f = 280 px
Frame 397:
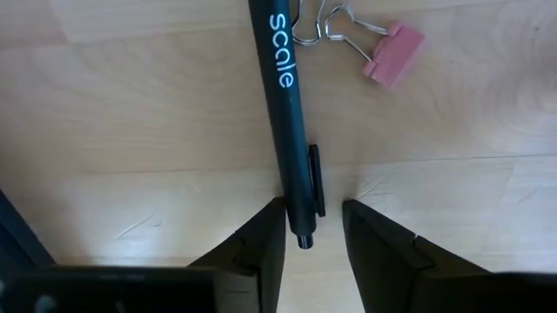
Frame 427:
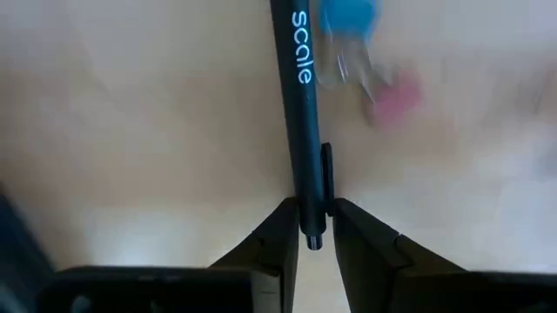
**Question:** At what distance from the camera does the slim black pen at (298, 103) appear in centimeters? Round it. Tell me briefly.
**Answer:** 8 cm from the camera.

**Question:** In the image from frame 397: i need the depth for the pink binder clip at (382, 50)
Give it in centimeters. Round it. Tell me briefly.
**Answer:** The camera is 8 cm from the pink binder clip at (382, 50).

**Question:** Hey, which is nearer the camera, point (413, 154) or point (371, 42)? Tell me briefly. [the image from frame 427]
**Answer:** Point (371, 42), by the look of it.

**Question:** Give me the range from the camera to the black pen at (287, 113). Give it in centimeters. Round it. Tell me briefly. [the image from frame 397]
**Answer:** Its depth is about 8 cm.

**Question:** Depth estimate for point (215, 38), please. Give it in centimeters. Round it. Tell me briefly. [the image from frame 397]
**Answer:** It's roughly 8 cm from the lens.

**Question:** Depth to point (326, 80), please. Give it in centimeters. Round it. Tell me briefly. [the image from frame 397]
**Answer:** Somewhere near 8 cm.

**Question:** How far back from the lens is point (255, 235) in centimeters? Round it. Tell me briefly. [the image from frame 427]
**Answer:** 7 cm, roughly.

